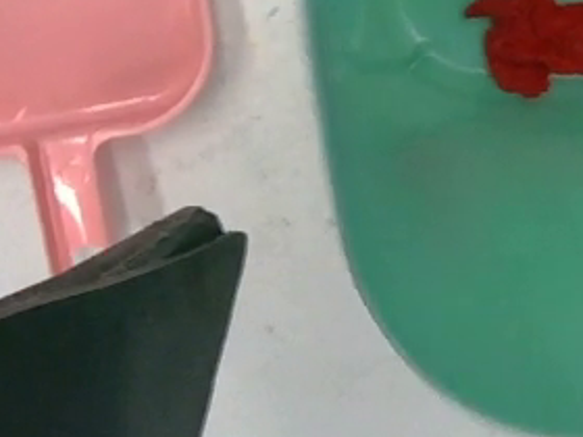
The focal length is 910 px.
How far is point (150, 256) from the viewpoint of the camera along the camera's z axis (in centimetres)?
12.5

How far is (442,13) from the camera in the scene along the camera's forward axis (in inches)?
15.46

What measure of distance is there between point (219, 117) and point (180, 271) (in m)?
0.290

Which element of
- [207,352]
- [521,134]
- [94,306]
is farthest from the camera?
[521,134]

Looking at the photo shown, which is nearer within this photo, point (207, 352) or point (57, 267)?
point (207, 352)

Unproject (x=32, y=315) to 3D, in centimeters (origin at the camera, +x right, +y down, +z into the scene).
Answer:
(-2.6, 1.0, 10.4)

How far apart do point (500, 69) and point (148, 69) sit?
0.508ft

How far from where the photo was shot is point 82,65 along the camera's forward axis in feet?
1.357

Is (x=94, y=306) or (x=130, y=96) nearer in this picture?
(x=94, y=306)

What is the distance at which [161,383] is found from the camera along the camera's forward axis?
12.6 cm

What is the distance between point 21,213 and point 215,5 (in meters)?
0.129

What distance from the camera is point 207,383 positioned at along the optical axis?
0.148 meters

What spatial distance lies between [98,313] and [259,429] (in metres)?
0.372

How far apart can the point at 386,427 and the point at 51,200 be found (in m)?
0.194

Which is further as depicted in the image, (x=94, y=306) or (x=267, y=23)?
(x=267, y=23)

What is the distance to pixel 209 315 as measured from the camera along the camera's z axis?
148mm

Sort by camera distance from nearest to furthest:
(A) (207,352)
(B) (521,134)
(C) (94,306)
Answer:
(C) (94,306)
(A) (207,352)
(B) (521,134)

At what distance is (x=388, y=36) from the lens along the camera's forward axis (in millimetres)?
397

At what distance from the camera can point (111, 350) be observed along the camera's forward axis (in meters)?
0.111

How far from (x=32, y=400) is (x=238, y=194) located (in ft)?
1.100

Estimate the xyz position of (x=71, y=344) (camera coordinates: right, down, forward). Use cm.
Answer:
(-2.2, 1.3, 10.2)

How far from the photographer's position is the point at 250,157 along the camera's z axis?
42.2 cm

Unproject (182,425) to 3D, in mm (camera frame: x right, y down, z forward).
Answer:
(-14, 29, 136)
